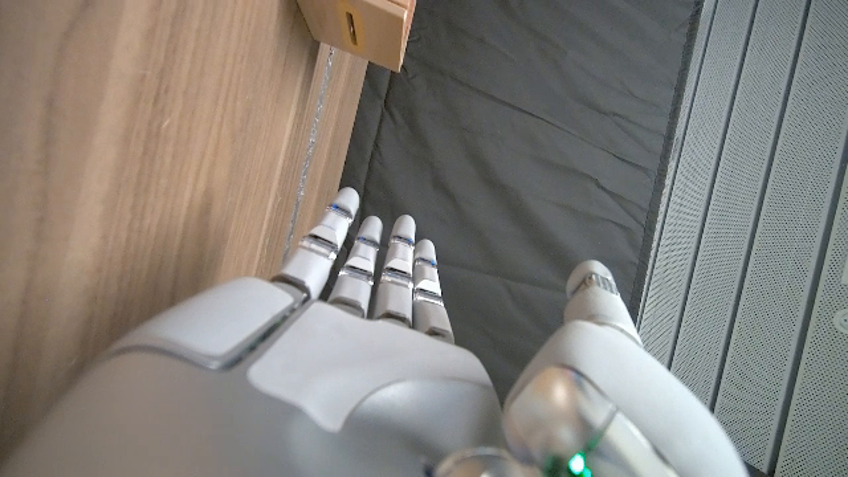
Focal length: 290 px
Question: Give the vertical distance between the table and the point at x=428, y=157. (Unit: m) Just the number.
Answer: 0.170

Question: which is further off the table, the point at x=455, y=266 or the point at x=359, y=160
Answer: point at x=455, y=266

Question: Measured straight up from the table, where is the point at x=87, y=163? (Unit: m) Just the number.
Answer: 0.000

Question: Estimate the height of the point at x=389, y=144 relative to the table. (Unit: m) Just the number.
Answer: 0.078

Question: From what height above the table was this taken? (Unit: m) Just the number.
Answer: 0.109

